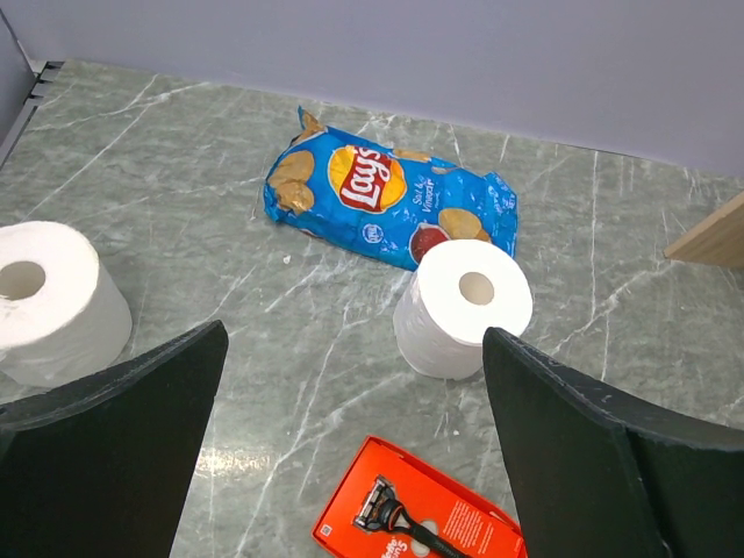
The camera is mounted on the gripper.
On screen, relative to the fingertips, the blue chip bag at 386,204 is higher.
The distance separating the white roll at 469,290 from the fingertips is 300 millimeters.
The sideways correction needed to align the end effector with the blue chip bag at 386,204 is 20 millimeters to the right.
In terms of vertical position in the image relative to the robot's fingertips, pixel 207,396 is further down.
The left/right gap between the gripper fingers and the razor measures 18 millimeters to the right.
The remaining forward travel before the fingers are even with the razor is 13 millimeters.
